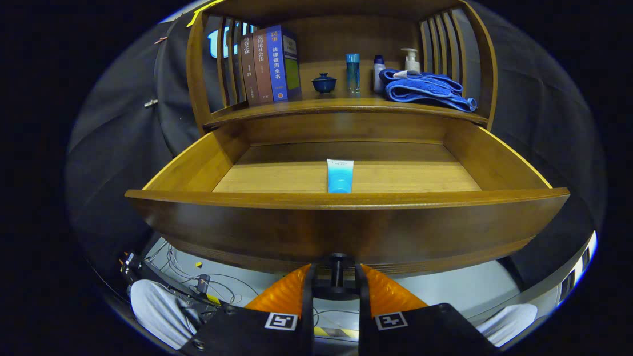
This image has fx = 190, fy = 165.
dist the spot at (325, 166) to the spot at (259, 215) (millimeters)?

228 mm

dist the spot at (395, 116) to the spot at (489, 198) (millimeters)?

309 mm

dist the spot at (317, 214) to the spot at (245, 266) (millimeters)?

102 mm

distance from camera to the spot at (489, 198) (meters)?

0.084 m

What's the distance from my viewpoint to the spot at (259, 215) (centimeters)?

11.2 cm

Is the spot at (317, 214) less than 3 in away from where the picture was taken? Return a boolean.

false

